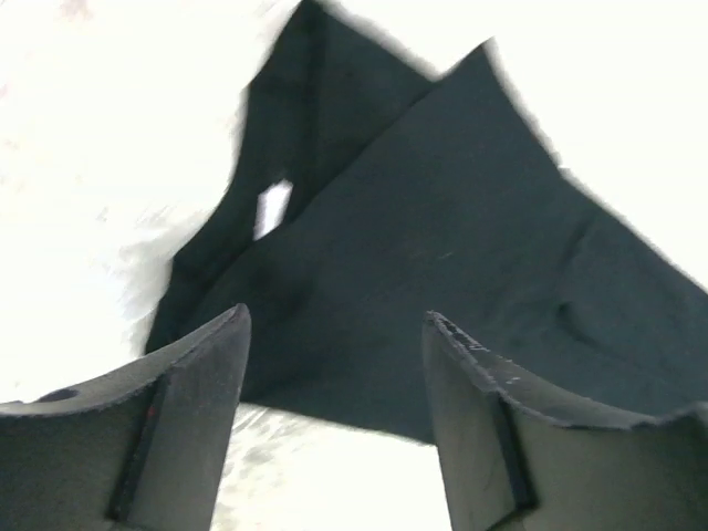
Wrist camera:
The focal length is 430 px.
The spot at (75, 128) vs the spot at (572, 337), which is nearer the lens? Answer in a sentence.
Answer: The spot at (75, 128) is nearer the lens.
Which is the more distant of the spot at (438, 55) and the spot at (516, 445)? Answer in a sentence.
Answer: The more distant is the spot at (438, 55).
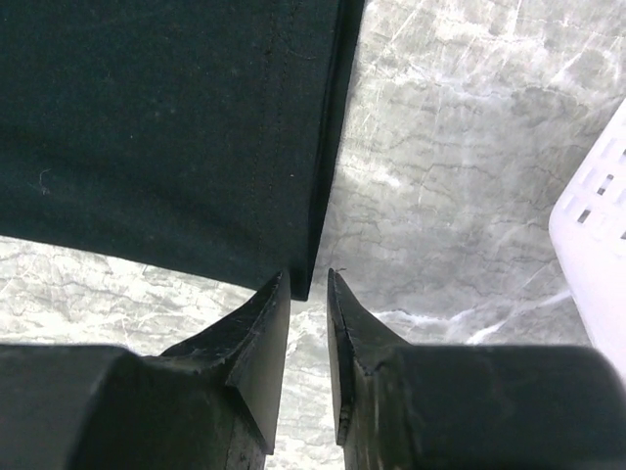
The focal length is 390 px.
The spot at (514, 399) vs the spot at (587, 101), which is nearer the lens? Answer in a sentence.
Answer: The spot at (514, 399) is nearer the lens.
Which is the more distant of the spot at (586, 41) and the spot at (475, 252)? Answer in a sentence.
Answer: The more distant is the spot at (475, 252).
